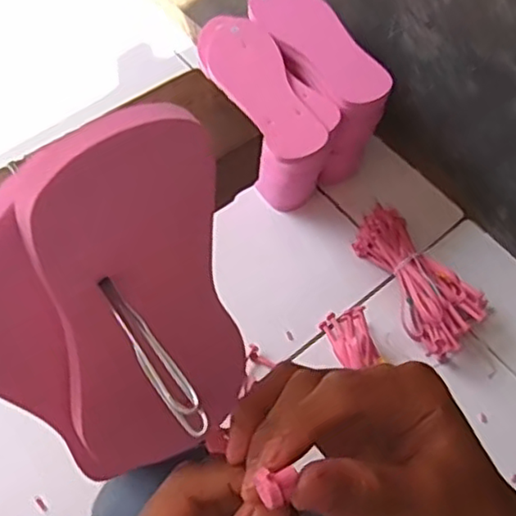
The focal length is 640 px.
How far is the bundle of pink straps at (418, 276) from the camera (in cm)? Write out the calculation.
Edges: (359, 224), (469, 331)
Actual size ≈ 20.6 cm
Size in pixels = √((469 − 359)² + (331 − 224)²) = 153 px
Depth = focal length × actual size ÷ size in pixels = 640 × 20.6 ÷ 153 = 86.2 cm
